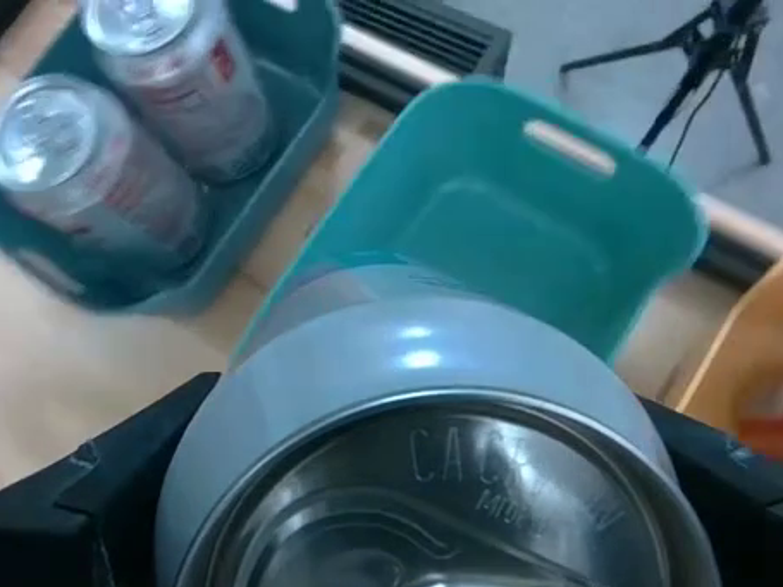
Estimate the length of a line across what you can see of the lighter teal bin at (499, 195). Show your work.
Real span ≈ 15.9 cm
Opposite edges: (339, 200), (704, 236)
Span in the image = sqrt((704 - 339)^2 + (236 - 200)^2) = 367 px
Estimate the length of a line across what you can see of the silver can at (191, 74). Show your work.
Real span ≈ 6.0 cm
Opposite edges: (137, 102), (245, 48)
Span in the image = sqrt((245 - 137)^2 + (102 - 48)^2) = 121 px
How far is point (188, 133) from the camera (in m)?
0.289
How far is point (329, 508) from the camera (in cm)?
6.3
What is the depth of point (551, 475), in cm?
6.4
